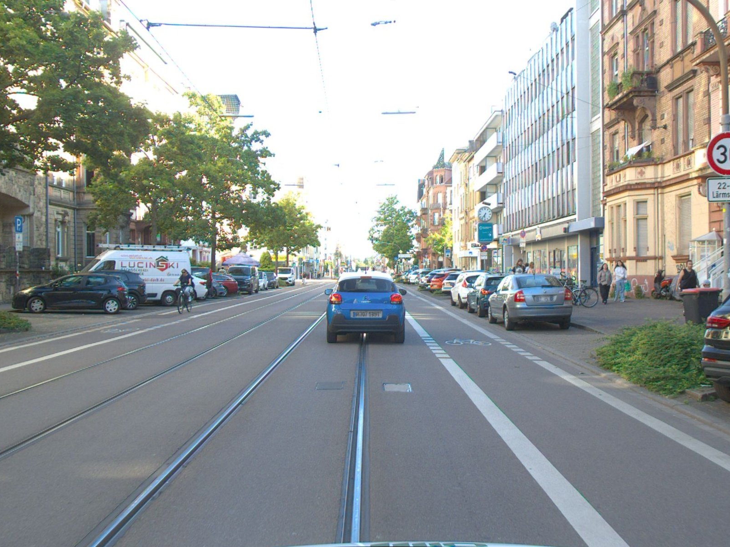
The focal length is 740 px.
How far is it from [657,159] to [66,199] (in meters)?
32.0

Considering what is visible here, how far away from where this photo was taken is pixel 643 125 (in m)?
34.0

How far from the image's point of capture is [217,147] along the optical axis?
48.4 metres

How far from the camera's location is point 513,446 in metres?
6.60

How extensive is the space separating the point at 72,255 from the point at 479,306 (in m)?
27.9

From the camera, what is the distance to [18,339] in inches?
741

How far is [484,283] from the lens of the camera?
25.0 metres

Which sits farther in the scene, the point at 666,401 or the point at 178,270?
the point at 178,270

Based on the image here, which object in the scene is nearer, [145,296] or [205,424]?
[205,424]

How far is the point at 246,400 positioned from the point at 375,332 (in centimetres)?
631

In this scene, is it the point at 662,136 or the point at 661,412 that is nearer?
the point at 661,412

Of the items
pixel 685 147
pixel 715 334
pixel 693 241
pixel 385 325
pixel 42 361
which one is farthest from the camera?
pixel 685 147

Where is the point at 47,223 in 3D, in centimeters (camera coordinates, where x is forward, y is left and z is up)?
(4033, 1709, 260)

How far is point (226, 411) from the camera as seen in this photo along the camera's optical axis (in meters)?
8.22

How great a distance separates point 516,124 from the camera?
61.4 meters

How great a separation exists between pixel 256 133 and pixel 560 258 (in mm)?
22167

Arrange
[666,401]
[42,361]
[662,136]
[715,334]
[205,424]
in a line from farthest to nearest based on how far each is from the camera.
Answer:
[662,136] > [42,361] > [666,401] > [715,334] > [205,424]

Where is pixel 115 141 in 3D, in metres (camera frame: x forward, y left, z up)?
(22.89, 7.67, 3.87)

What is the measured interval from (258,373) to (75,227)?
120ft

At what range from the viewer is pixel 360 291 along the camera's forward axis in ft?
50.0

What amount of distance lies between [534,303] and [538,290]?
34 centimetres

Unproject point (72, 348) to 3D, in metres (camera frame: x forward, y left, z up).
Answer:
(16.00, 6.26, -1.54)

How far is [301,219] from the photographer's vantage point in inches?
3043
